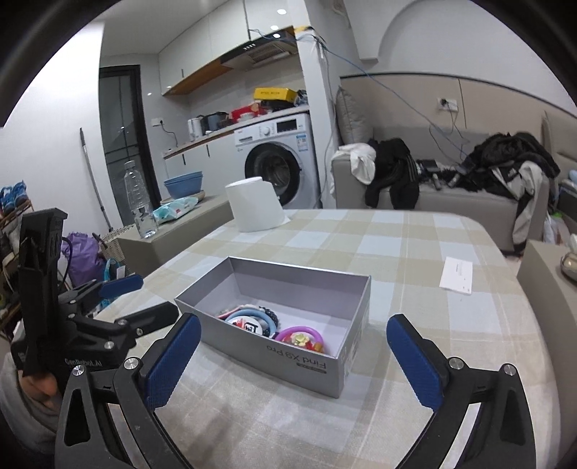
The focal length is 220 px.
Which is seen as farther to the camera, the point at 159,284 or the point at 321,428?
the point at 159,284

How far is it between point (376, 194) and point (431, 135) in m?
0.779

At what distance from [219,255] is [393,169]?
1.088 m

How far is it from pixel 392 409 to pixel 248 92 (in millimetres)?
2482

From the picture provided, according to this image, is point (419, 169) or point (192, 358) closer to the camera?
point (192, 358)

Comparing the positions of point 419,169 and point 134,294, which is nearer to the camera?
point 134,294

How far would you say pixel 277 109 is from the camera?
1394 millimetres

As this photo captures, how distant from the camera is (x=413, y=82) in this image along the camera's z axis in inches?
46.16

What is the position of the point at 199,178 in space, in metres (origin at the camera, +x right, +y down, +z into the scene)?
(-0.373, -0.282, 0.779)

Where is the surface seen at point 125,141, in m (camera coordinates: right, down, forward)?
(-1.736, -1.120, 1.572)

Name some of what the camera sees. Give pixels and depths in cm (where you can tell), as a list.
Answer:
- dark bead bracelet (269, 314)
- flower charm (299, 337): 19.3 cm
- white paper slip (456, 276): 25.8 cm

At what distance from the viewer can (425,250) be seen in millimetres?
336

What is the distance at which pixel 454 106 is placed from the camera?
43.46 inches

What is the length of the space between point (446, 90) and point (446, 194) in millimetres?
1051

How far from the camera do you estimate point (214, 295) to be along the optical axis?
0.265 meters

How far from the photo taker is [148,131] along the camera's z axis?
5.816 feet

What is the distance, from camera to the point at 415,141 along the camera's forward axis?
1.302m

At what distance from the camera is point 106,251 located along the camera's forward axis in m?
0.865
